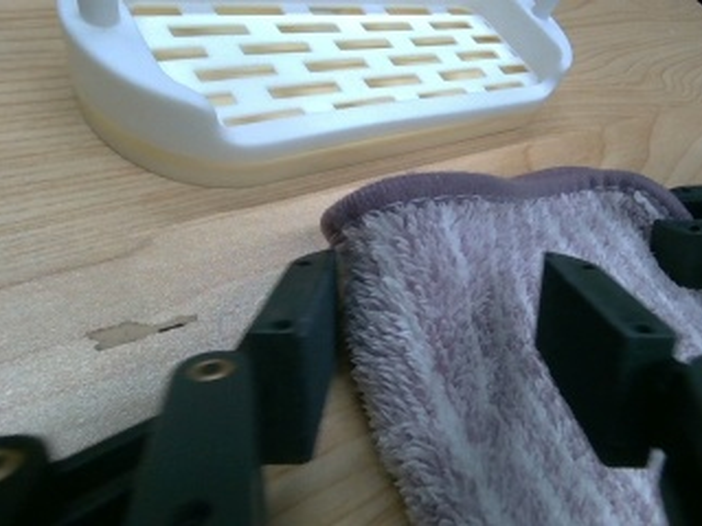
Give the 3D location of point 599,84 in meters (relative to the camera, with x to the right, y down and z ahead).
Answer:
(0.119, -0.086, 0.217)

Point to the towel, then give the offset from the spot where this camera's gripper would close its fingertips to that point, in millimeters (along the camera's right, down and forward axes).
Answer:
(477, 318), offset (6, 5, -14)

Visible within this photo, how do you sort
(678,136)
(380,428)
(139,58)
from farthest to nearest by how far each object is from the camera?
1. (678,136)
2. (139,58)
3. (380,428)

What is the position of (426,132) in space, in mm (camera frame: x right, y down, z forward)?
(23, -39, 141)

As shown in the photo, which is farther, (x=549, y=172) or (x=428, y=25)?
(x=428, y=25)

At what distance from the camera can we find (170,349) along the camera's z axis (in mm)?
93

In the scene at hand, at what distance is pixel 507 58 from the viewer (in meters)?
0.182

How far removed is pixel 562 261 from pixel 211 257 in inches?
2.87

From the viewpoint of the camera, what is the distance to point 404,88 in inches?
6.00

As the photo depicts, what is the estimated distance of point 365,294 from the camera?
0.302 ft

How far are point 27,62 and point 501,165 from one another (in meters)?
0.134

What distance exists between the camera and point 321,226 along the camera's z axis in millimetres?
118

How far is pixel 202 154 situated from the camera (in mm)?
111

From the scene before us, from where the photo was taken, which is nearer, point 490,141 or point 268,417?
point 268,417

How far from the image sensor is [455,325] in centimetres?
9.3

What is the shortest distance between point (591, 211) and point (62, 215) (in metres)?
0.140

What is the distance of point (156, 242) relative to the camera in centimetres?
10.5

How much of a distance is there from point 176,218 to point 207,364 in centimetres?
5.4
